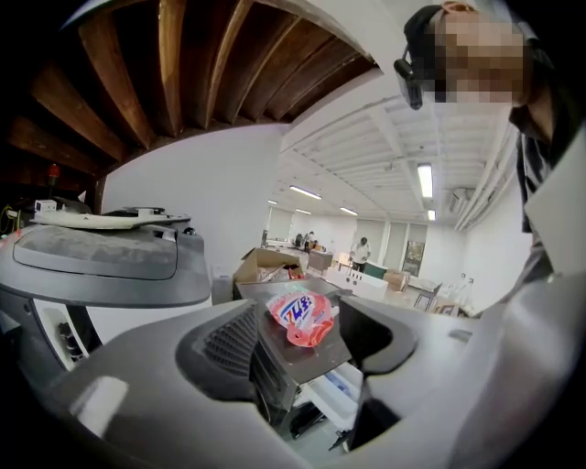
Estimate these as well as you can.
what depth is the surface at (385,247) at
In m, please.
around 5.092 m
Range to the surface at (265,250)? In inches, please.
around 46.7 in
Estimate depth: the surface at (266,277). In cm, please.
around 104.6 cm
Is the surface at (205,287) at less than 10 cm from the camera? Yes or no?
no
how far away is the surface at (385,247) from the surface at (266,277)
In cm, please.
around 565.0 cm
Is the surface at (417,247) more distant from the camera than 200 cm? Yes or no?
yes
